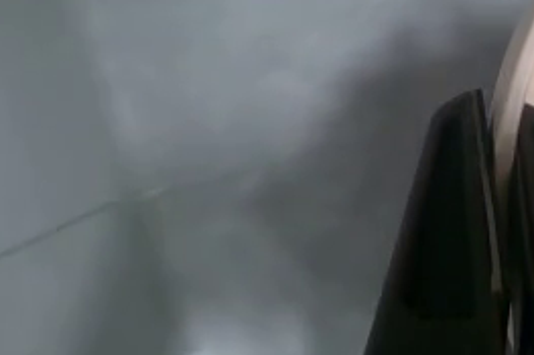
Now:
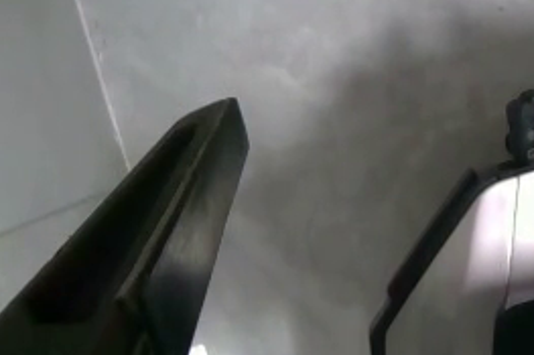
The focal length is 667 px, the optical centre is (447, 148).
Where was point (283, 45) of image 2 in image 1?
[293, 51]
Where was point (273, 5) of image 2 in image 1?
[282, 11]
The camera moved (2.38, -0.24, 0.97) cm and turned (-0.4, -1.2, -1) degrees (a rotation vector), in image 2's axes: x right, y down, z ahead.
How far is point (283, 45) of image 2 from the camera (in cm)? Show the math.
Match in image 1: (293, 51)
Lens distortion: small
With the camera's turn undone = (293, 51) rotated by (0.4, 1.2, 1) degrees = (309, 44)
Parallax in x = 309 - 283 = 26 px
Pixels from centre = 309 - 447 = -138 px
Depth = (focal length * move right - pixels from centre * move ahead) / parallax = (667 * 2.38 - (-138) * 0.97) / 26 = (1587.46 - (-133.86)) / 26 = 1721.32 / 26 = 66.2 cm
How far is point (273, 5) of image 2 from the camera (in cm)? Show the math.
Match in image 1: (282, 11)
Lens distortion: small
With the camera's turn undone = (282, 11) rotated by (0.4, 1.2, 1) degrees = (299, 4)
Parallax in x = 299 - 273 = 26 px
Pixels from centre = 299 - 447 = -148 px
Depth = (focal length * move right - pixels from centre * move ahead) / parallax = (667 * 2.38 - (-148) * 0.97) / 26 = (1587.46 - (-143.56)) / 26 = 1731.02 / 26 = 66.6 cm
